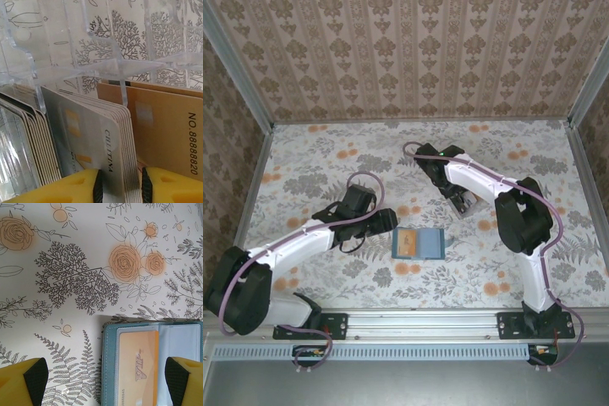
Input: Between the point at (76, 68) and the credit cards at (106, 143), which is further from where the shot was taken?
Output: The point at (76, 68).
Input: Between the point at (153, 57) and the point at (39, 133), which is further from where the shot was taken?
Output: The point at (153, 57).
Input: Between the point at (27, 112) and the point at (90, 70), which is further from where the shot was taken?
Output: The point at (90, 70).
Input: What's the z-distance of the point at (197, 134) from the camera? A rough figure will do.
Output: 8 centimeters.
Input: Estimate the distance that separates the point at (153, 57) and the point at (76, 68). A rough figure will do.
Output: 6 centimeters.
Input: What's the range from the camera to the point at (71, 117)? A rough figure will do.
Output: 10 centimeters.
